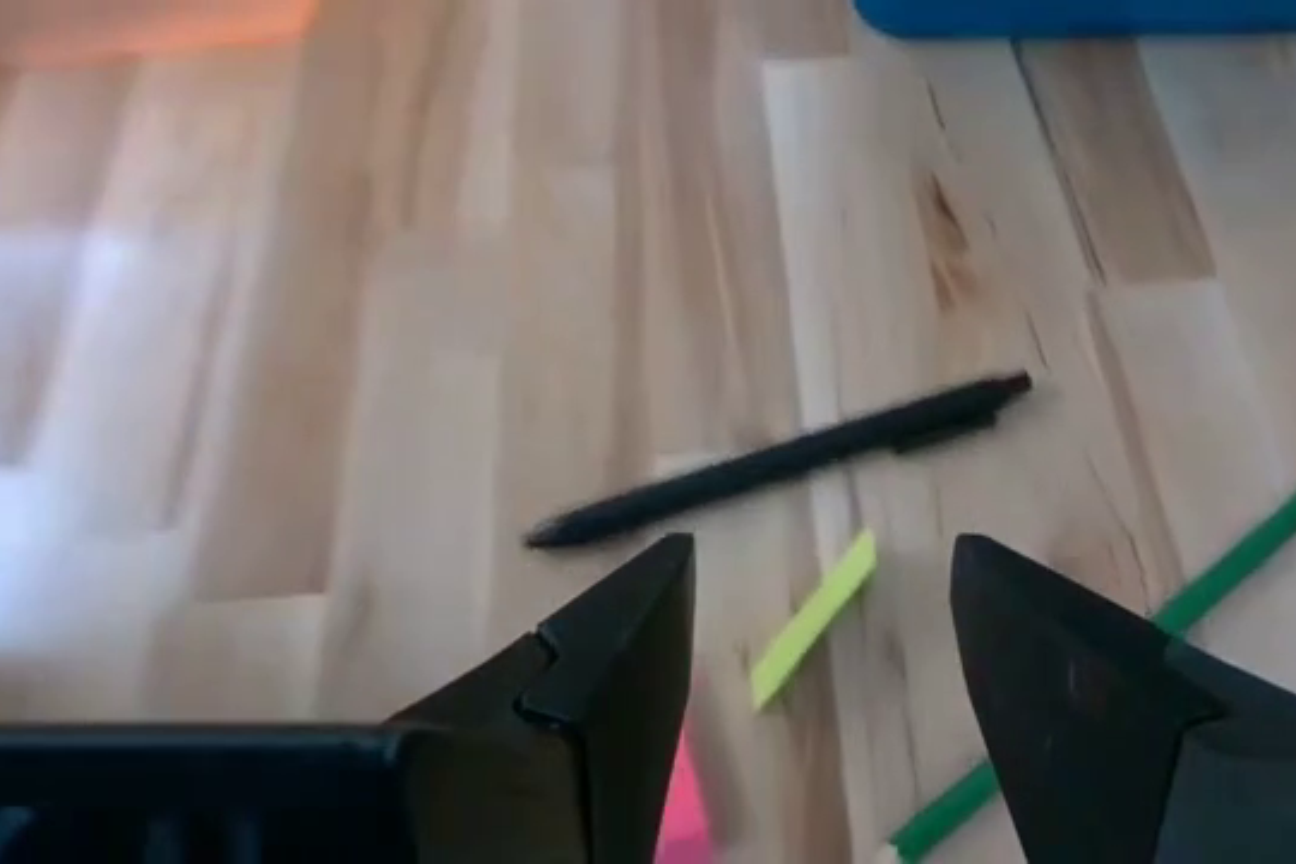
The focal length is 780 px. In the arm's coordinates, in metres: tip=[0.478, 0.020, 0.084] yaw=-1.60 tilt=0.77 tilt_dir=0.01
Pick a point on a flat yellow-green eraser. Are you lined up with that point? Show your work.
Flat yellow-green eraser: at (814, 615)
Spot straight below the gripper: (823, 668)
Offset right in the image ≈ -0.001 m
Offset up in the image ≈ 0.010 m
Image right, in the arm's axes = (cos(yaw), sin(yaw)) = (cos(-1.60), sin(-1.60)) = (-0.029, -1.000)
Image up, in the arm's axes = (-sin(yaw), cos(yaw)) = (1.000, -0.029)
Move = offset right * image right + offset up * image up = -0.001 * (-0.029, -1.000) + 0.010 * (1.000, -0.029) = (0.010, 0.001) m
Target = tip + move = (0.478, 0.020) + (0.010, 0.001) = (0.488, 0.021) m
Length of the move = sqrt(0.010^2 + 0.001^2) = 0.010 m
Lined up (within 0.02 m)? 0.010 < 0.02, so yes
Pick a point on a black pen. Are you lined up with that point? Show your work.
Black pen: at (783, 457)
Spot straight below the gripper: (823, 668)
Offset right in the image ≈ -0.009 m
Offset up in the image ≈ 0.055 m
Image right, in the arm's axes = (cos(yaw), sin(yaw)) = (cos(-1.60), sin(-1.60)) = (-0.029, -1.000)
Image up, in the arm's axes = (-sin(yaw), cos(yaw)) = (1.000, -0.029)
Move = offset right * image right + offset up * image up = -0.009 * (-0.029, -1.000) + 0.055 * (1.000, -0.029) = (0.055, 0.007) m
Target = tip + move = (0.478, 0.020) + (0.055, 0.007) = (0.533, 0.027) m
Length of the move = sqrt(0.055^2 + 0.007^2) = 0.055 m
Lined up (within 0.02 m)? 0.055 >= 0.02, so no
